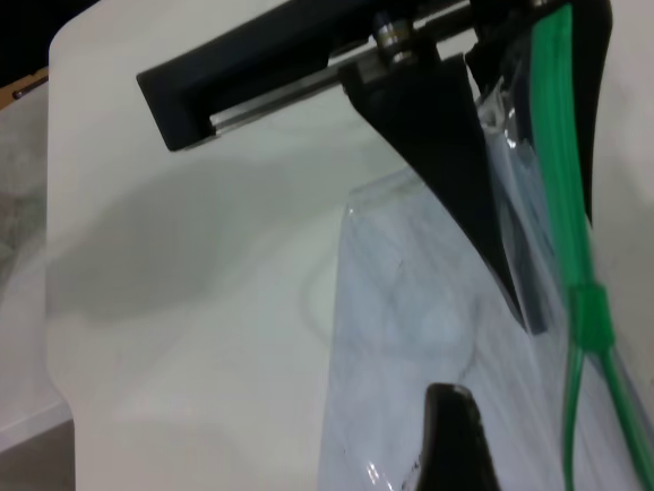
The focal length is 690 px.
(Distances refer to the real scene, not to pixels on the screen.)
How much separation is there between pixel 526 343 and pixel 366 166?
150 mm

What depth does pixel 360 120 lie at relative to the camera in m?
0.435

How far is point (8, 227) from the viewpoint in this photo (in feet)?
3.292

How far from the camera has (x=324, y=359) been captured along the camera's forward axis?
1.207ft

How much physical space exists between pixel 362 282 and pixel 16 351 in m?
0.663

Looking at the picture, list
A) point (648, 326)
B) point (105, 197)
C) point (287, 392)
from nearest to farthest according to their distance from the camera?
1. point (648, 326)
2. point (287, 392)
3. point (105, 197)

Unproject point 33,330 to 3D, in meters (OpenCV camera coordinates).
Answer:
(-0.374, 0.109, 0.884)

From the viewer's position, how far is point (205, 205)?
18.35 inches

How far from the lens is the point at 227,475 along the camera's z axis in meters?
0.363

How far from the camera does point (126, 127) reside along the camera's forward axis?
0.551 meters

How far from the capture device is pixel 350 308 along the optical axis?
1.226 feet

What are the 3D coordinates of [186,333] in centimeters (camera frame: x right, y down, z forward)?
(-8.6, 5.4, 42.2)

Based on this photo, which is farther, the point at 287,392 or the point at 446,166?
the point at 287,392

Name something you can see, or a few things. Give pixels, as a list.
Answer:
- bag [498,119]

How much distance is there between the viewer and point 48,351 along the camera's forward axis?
0.474 meters

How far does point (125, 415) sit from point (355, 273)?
6.51 inches

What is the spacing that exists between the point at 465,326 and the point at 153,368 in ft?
0.643

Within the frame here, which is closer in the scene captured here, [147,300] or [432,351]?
[432,351]
